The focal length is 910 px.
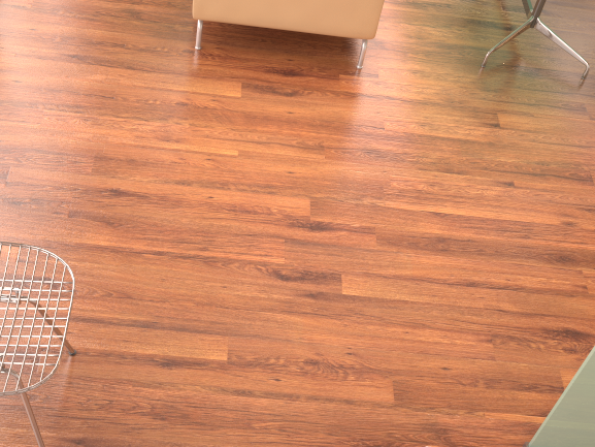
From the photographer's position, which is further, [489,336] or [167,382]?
[489,336]

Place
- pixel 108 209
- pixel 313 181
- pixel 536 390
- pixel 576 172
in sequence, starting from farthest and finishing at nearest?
1. pixel 576 172
2. pixel 313 181
3. pixel 108 209
4. pixel 536 390

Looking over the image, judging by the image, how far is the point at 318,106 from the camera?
13.8ft

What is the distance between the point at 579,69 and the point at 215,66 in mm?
1869

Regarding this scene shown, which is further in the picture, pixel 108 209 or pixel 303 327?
pixel 108 209

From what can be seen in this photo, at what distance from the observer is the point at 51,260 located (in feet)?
10.9

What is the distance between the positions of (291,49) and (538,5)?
1.27 meters

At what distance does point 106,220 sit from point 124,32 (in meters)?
1.25

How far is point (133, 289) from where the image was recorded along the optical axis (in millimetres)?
3281

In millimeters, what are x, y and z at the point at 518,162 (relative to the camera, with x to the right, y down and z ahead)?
(984, -269, 4142)

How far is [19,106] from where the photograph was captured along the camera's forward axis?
3.88 metres

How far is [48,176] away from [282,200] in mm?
942

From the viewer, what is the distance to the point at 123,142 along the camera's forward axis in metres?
3.82

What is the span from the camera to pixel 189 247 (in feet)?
11.4

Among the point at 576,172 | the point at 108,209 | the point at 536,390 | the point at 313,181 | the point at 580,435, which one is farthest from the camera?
the point at 576,172

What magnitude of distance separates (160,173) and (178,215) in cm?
24

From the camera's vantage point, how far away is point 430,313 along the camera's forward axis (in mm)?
3428

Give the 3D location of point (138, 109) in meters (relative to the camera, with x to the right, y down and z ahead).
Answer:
(-0.69, -0.49, 3.99)

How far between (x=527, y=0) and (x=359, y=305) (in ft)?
7.46

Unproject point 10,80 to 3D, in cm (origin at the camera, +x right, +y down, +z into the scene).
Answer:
(-126, -63, 400)

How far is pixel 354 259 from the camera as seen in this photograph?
11.7ft

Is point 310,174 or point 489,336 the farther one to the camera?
point 310,174

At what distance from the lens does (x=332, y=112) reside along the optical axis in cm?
419
